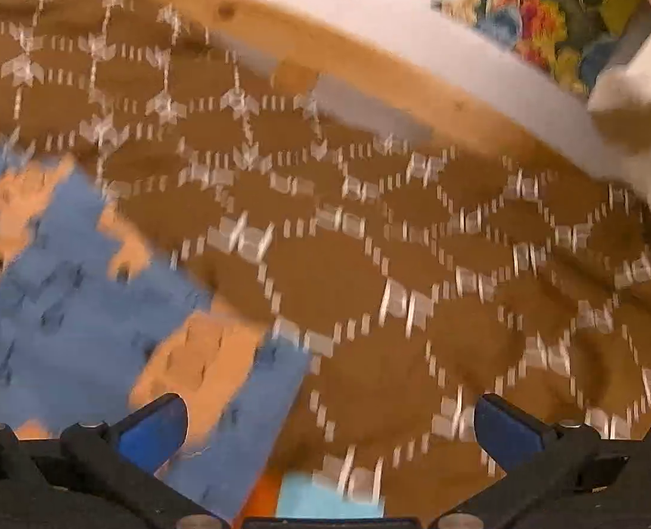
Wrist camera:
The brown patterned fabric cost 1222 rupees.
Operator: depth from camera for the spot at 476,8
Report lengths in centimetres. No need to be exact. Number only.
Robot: 47
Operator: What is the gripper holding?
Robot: Nothing, as far as can be seen
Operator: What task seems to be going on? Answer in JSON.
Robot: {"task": "possibly handling or folding cloth", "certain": false}
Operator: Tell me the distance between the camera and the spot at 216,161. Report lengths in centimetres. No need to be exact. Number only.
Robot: 36
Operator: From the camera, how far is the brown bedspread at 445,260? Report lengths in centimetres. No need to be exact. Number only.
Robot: 31
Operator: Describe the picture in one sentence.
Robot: A gripper with two open fingers is above a brown fabric with a pale dashed pattern, with a blue and orange cloth lying at the left and a wooden edge at the top.
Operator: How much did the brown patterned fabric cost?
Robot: It cost 1222 rupees.
